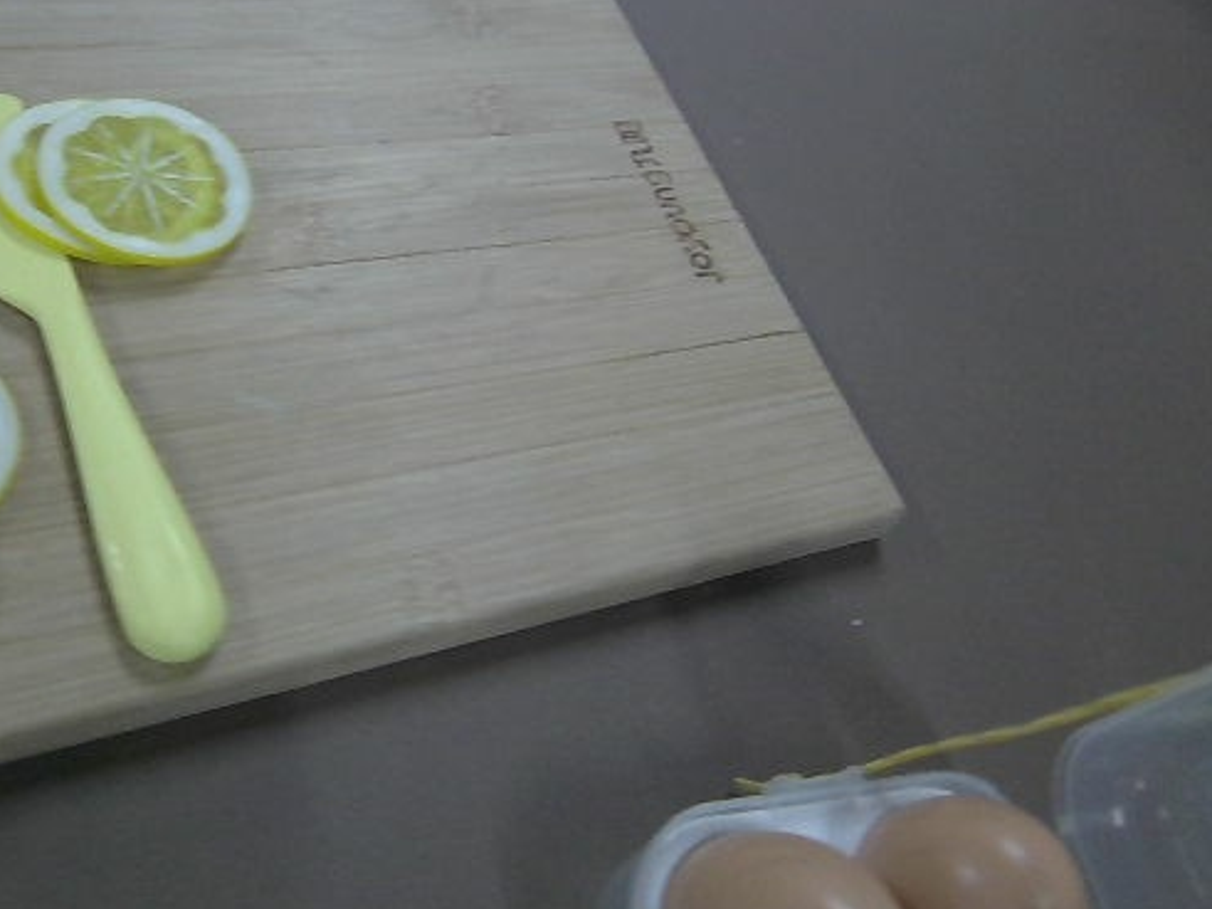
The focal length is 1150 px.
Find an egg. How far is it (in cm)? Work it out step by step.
Location: (744, 875)
Opposite edges: (672, 875), (872, 875)
Apparent span = 872 − 672 = 200 px
Physical span ≈ 3.9 cm
Distance from the camera = focal length × physical span / apparent span = 1150 × 3.9 / 200 = 22.4 cm
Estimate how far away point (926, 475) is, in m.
0.36
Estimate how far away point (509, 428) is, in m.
0.31
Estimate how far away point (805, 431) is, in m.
0.33
